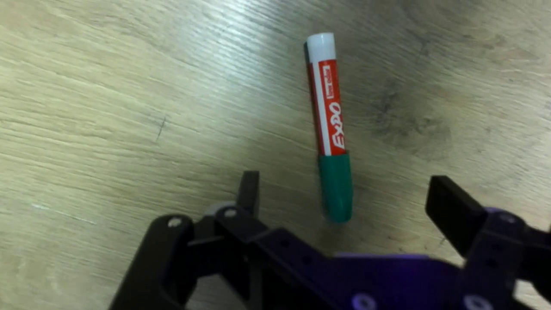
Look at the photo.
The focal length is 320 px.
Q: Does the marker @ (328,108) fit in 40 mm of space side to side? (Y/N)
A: Y
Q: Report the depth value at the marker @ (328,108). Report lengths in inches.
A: 8.4 in
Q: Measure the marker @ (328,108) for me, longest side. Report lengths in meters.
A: 0.133 m
